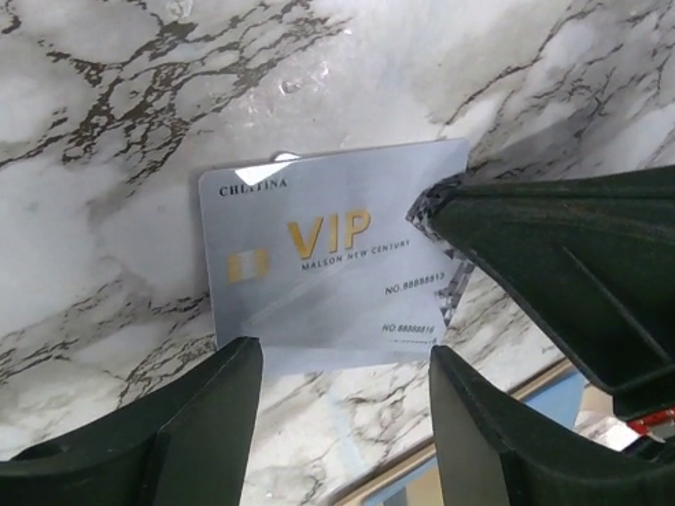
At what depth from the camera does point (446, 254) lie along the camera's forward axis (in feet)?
0.62

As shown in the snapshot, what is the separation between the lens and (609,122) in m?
0.20

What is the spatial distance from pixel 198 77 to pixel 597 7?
0.13m

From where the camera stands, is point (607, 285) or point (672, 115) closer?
point (607, 285)

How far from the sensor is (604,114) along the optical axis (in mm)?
195

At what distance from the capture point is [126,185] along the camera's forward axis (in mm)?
127

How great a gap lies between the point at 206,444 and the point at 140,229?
5.7 centimetres

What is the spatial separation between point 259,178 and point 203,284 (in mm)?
34

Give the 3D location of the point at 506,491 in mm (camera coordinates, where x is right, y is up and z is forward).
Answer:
(22, -31, 67)

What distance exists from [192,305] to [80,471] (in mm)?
92

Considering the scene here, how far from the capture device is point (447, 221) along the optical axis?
6.44 inches

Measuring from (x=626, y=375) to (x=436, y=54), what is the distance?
0.11 metres

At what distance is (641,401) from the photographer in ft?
0.51

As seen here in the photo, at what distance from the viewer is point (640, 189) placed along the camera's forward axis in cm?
14.6

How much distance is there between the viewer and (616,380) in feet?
0.53

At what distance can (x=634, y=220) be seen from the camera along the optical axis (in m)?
0.14

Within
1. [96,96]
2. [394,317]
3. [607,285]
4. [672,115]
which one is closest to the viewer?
[96,96]

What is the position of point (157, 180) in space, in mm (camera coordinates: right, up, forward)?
(-42, 17, 129)

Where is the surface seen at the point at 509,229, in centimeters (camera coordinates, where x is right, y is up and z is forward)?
(5.0, 0.7, 15.6)

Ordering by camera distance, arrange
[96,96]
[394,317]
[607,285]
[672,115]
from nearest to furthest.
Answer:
[96,96] → [607,285] → [394,317] → [672,115]

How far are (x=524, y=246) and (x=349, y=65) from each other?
7.2 centimetres

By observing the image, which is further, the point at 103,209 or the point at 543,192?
the point at 543,192

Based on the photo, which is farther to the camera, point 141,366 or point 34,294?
point 141,366
